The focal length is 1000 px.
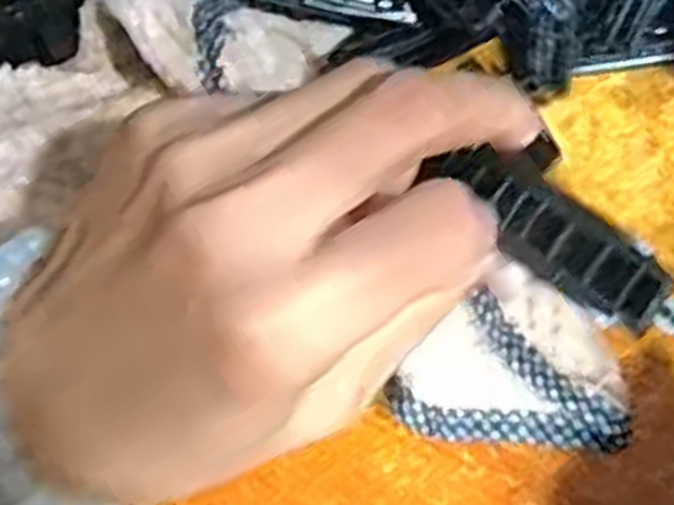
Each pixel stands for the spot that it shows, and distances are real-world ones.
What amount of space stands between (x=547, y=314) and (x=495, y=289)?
1.5 centimetres

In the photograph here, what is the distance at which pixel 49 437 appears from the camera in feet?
0.698

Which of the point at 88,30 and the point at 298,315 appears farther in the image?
the point at 88,30

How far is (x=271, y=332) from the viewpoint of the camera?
6.99 inches

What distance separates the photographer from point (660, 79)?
0.951ft

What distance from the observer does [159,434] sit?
200 mm

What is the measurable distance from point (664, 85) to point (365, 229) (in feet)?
0.485

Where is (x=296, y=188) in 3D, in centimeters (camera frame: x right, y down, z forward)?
(-0.7, -1.2, 18.4)

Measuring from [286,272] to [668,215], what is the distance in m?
0.142

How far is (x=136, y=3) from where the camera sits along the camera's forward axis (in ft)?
0.889

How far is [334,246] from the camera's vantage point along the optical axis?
0.600 ft

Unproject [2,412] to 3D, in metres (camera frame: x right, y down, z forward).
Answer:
(-0.065, 0.031, 0.215)

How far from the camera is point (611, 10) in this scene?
0.270 meters

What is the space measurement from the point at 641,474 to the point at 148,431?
128mm

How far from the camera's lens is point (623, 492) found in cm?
25.8

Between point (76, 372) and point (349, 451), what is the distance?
0.091 meters

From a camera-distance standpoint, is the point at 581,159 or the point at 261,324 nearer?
the point at 261,324

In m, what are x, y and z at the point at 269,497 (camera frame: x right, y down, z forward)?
(-0.016, 0.062, 0.274)

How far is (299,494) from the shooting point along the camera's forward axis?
27.2cm
